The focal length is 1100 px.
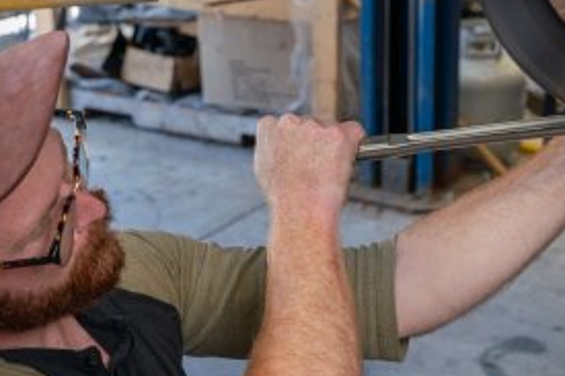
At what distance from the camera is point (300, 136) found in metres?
1.14

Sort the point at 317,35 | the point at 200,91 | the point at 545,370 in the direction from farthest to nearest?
the point at 200,91 > the point at 317,35 > the point at 545,370

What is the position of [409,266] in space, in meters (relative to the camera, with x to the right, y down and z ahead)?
(0.16, 0.10, 1.36)

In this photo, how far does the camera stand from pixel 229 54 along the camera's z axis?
444 cm

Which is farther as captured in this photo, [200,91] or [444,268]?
[200,91]

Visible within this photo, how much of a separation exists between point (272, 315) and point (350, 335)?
0.08 metres

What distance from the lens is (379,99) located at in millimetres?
3858

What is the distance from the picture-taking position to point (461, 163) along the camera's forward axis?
4161mm

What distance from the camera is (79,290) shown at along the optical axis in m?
1.15

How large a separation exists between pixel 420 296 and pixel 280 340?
1.20 ft

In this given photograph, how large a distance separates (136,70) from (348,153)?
384 cm

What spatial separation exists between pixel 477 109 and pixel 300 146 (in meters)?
3.19

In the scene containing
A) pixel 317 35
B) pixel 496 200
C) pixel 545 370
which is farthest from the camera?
pixel 317 35

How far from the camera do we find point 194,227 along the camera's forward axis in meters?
3.76

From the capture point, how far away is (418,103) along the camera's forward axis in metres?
3.80

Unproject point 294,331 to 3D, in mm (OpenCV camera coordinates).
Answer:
(12, 134, 1039)

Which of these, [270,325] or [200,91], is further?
[200,91]

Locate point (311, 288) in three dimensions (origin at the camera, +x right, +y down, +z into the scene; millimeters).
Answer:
(28, 97, 1066)

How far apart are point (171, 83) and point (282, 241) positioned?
3704 mm

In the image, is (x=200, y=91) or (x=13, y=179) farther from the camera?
(x=200, y=91)

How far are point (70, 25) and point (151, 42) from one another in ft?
2.03

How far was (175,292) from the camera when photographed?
141 centimetres

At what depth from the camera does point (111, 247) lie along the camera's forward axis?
47.0 inches
